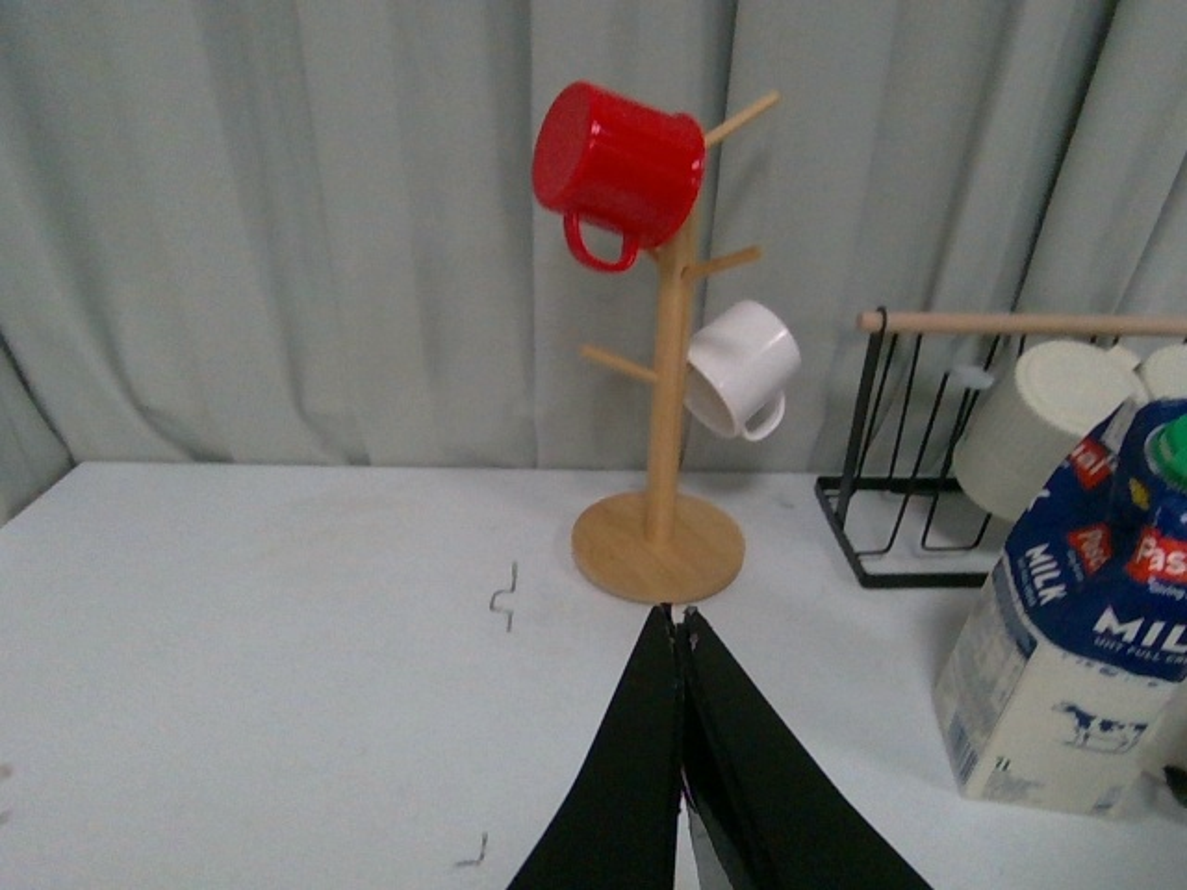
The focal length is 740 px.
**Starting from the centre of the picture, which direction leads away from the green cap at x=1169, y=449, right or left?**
left

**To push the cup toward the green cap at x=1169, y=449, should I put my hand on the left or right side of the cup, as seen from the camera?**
left

